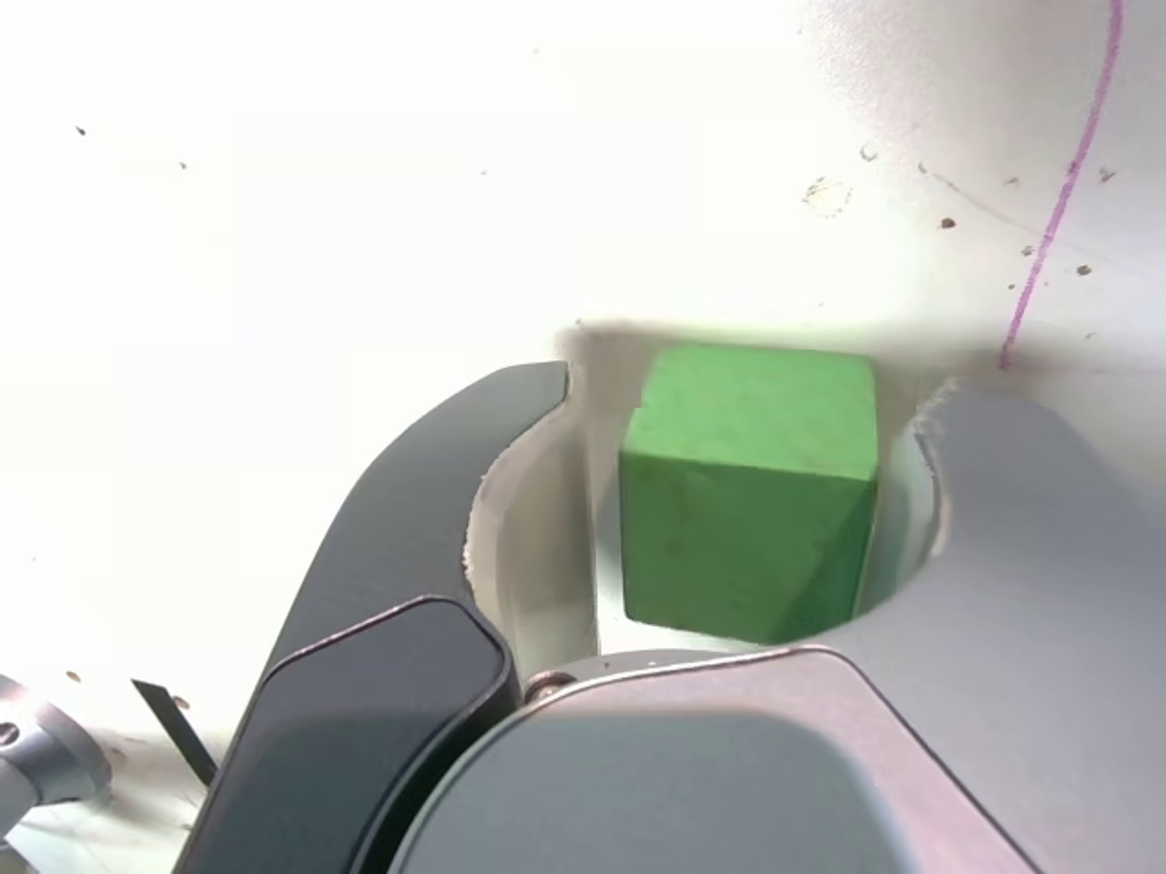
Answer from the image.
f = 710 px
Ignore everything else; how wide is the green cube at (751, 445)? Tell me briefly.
A gripper closing on the green cube at (751, 445) needs an opening of about 4 cm.
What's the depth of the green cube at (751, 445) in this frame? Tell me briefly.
The green cube at (751, 445) has a depth from the camera of 11 cm.
